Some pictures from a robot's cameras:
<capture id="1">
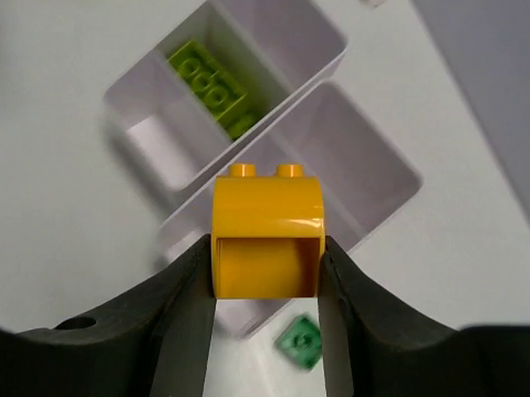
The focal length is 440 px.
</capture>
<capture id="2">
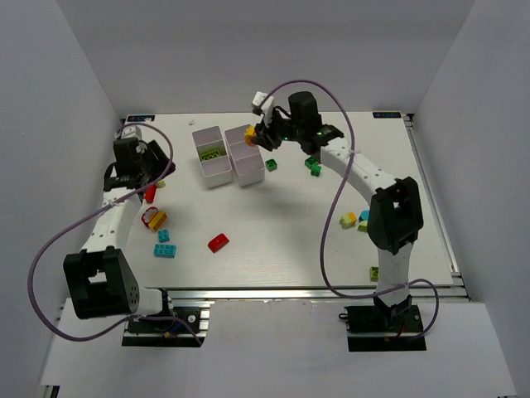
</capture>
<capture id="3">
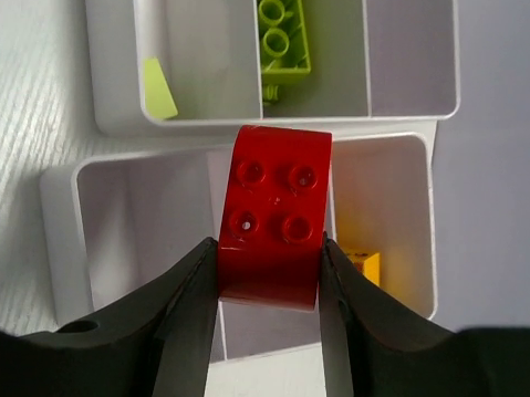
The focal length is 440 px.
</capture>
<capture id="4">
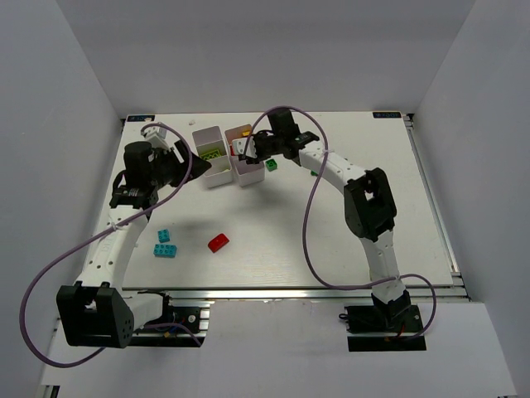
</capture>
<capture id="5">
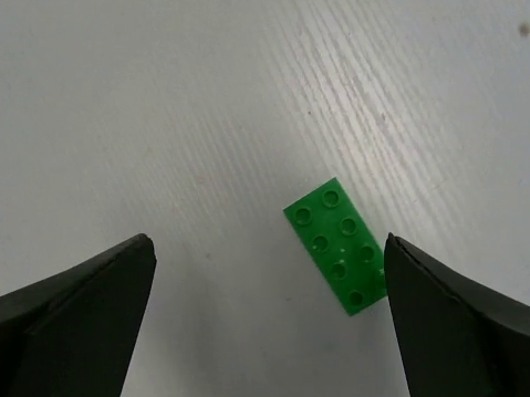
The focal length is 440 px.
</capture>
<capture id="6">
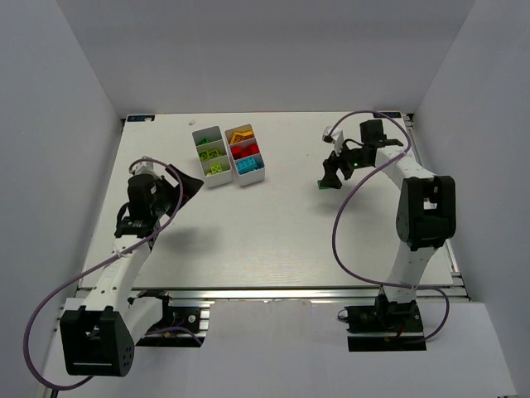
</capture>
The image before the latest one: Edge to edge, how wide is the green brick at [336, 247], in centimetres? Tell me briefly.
Probably around 3.2 cm.
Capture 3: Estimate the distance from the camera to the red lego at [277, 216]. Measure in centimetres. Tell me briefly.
13.3 cm or so.
